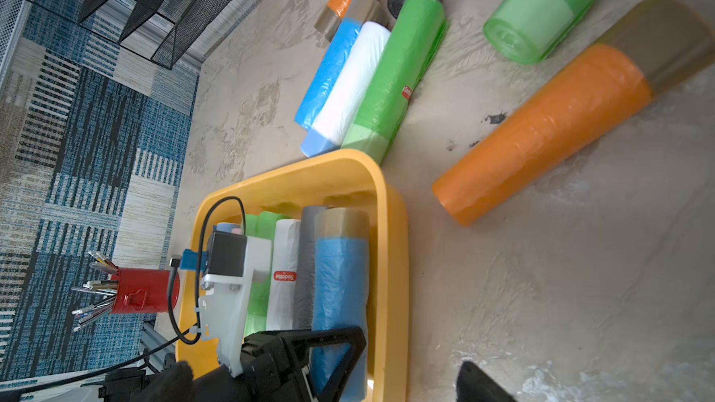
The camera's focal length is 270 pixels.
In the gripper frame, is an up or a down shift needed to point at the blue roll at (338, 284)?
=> For pointing at the blue roll at (338, 284), the required vertical shift in gripper coordinates is down.
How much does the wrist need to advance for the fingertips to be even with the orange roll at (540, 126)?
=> The orange roll at (540, 126): 11.4 cm.
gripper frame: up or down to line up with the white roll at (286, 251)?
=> To aim directly at the white roll at (286, 251), the end effector must shift, in its own frame, down.
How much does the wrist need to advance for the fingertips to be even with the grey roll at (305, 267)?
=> The grey roll at (305, 267): 17.2 cm.
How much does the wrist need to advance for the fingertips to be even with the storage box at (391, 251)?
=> The storage box at (391, 251): 11.3 cm.
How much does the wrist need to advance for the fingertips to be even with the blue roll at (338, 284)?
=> The blue roll at (338, 284): 12.6 cm.
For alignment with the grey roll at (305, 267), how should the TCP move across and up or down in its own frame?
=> The alignment correction needed for the grey roll at (305, 267) in the gripper frame is 2.1 cm to the left and 7.7 cm down.
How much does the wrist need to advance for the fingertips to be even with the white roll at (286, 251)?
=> The white roll at (286, 251): 19.4 cm.
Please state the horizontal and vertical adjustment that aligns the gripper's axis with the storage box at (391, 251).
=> Move 5.0 cm to the right and 2.1 cm down.
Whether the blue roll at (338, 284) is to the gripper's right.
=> Yes
